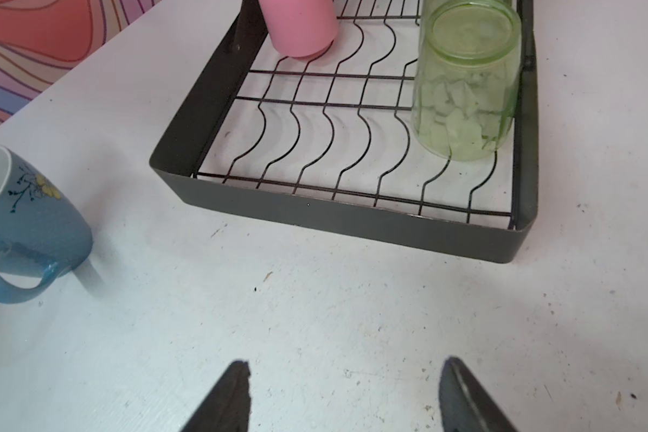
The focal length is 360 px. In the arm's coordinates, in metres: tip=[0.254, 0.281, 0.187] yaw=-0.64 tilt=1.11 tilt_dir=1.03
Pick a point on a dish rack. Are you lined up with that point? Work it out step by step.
Dish rack: pixel (346, 230)
Going straight down, the gripper lands at: (385, 425)
Gap right in the image ~ -0.017 m
Gap up in the image ~ 0.115 m
Image right, in the arm's axes = (cos(yaw), sin(yaw)) = (cos(-0.64), sin(-0.64)) = (0.802, -0.597)
Image up, in the arm's axes = (-sin(yaw), cos(yaw)) = (0.597, 0.802)
Move = gap right * image right + gap up * image up = -0.017 * (0.802, -0.597) + 0.115 * (0.597, 0.802) = (0.055, 0.102) m
Goal = tip + move = (0.254, 0.281) + (0.055, 0.102) = (0.309, 0.383) m
Length of the move = sqrt(0.055**2 + 0.102**2) = 0.116 m
Lined up (within 0.02 m)? 0.116 >= 0.02, so no
